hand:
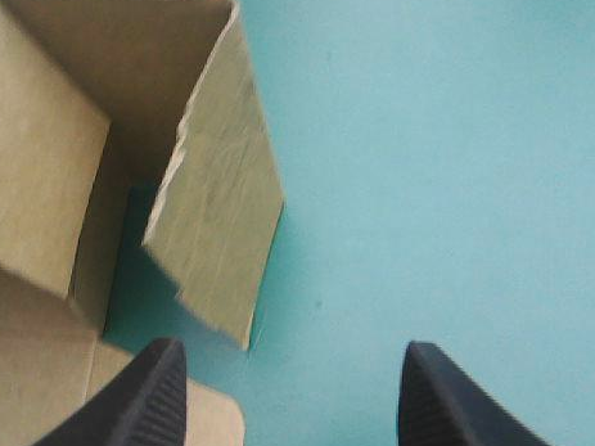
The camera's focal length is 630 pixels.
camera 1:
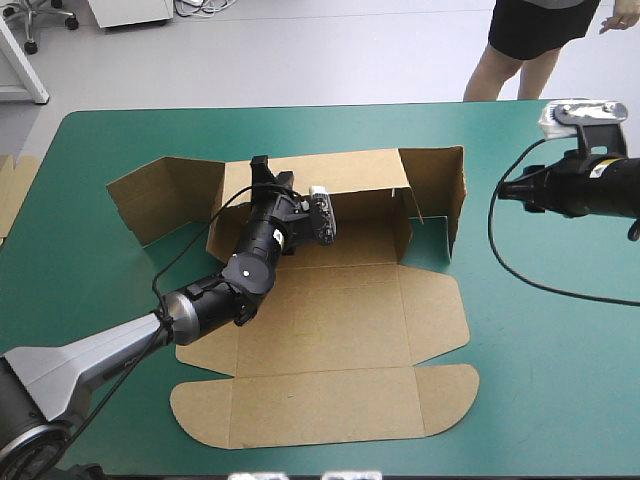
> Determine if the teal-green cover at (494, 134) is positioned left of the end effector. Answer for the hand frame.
no
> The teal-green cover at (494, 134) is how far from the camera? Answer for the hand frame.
16.2 inches
